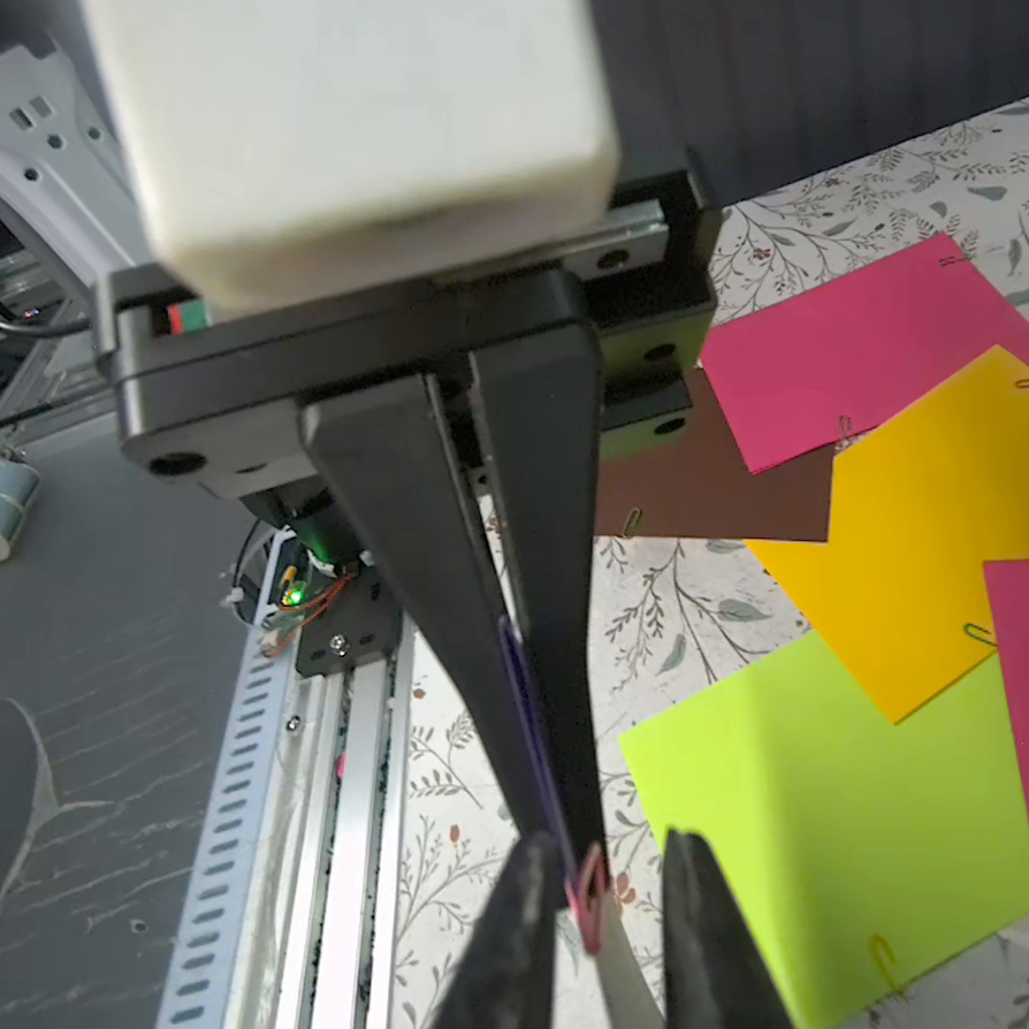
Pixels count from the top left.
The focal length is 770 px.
Along its longest axis, the magenta pink document near (845,352) measures 0.208 metres.
In camera coordinates, the magenta pink document near (845,352) has a depth of 0.549 metres.
